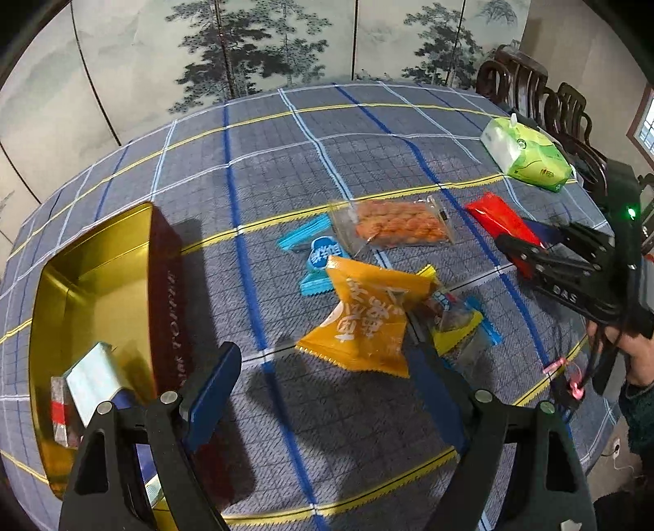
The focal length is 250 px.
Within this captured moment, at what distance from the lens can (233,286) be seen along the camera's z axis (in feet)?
0.584

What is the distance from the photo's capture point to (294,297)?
0.175 m

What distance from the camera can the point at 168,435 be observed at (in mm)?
51

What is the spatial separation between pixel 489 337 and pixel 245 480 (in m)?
0.187

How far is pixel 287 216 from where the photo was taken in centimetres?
21.1

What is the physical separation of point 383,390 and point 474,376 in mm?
69

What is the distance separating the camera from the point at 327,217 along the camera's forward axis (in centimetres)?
19.0

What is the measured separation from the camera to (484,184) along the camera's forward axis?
23.9cm

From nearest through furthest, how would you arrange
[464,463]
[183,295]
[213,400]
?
[464,463] < [213,400] < [183,295]

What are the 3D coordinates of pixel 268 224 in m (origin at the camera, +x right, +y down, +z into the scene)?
(-0.049, -0.045, 0.206)

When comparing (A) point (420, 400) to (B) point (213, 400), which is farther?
(A) point (420, 400)

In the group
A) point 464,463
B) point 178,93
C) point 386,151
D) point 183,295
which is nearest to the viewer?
point 464,463

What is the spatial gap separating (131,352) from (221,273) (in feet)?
0.340

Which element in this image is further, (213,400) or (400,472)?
(400,472)

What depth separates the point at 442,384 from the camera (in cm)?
7.7

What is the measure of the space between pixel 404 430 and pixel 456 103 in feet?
1.846

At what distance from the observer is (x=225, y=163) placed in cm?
25.4

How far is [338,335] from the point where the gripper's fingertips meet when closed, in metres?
0.015

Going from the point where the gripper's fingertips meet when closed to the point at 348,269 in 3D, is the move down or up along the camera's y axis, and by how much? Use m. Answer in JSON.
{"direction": "up", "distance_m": 0.040}

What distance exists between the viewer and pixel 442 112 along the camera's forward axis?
1.120 ft

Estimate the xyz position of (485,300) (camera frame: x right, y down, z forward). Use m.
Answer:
(0.129, 0.019, 0.174)

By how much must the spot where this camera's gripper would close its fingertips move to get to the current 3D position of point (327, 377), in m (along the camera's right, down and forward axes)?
(0.001, 0.027, 0.018)

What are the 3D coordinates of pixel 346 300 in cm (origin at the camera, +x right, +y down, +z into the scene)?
(1.1, 1.2, 13.8)

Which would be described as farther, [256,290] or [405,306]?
[256,290]

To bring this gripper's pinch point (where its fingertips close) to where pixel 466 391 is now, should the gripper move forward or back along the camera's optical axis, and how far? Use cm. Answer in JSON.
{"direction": "back", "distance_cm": 6.0}

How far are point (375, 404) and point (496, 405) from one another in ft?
0.299

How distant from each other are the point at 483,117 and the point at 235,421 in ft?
1.988
